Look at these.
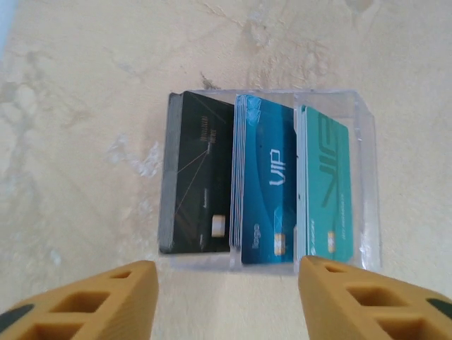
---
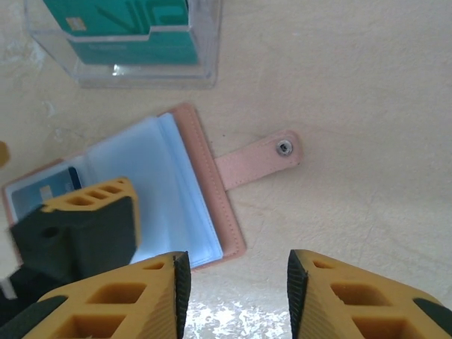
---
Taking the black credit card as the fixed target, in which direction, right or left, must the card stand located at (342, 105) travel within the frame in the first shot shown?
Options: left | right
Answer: left
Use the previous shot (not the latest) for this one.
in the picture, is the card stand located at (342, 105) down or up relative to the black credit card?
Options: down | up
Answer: up
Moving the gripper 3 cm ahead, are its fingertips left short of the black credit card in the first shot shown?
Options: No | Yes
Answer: Yes
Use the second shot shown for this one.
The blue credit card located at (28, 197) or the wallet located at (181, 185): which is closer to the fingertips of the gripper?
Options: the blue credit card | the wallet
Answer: the wallet
